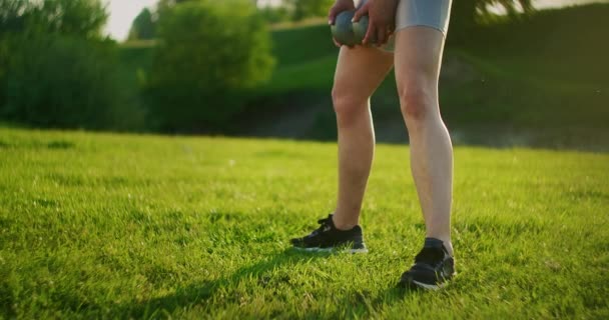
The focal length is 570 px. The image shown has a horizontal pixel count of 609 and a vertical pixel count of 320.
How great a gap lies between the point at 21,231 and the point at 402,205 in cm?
308

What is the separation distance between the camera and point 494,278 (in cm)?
281

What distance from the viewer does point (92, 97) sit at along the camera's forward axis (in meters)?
29.3

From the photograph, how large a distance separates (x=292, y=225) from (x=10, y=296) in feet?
7.29

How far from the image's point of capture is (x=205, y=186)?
596cm

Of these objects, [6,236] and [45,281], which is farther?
[6,236]

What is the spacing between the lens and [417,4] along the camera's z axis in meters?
2.78

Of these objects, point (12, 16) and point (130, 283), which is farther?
point (12, 16)

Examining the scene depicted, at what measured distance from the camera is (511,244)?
11.4ft

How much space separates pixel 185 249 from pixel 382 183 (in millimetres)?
4005

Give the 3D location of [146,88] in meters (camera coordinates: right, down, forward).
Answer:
(-11.65, -5.29, 42.41)

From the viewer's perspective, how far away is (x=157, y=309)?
2238 millimetres

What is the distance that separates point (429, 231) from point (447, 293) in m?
0.34

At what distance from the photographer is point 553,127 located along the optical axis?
25359mm

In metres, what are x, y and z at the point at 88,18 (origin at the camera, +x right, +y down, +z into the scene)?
(-11.89, -7.81, 31.62)

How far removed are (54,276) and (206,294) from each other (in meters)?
0.68

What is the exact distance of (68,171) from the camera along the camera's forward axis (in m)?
5.73

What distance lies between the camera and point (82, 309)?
7.42ft

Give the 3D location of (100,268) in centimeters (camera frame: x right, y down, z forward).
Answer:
(-97, 52, 272)

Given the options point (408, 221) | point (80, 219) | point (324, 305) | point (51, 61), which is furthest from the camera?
point (51, 61)

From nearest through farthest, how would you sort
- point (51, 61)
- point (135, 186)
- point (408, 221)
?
point (408, 221)
point (135, 186)
point (51, 61)

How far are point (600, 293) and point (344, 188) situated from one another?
150 cm

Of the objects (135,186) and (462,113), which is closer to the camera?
(135,186)
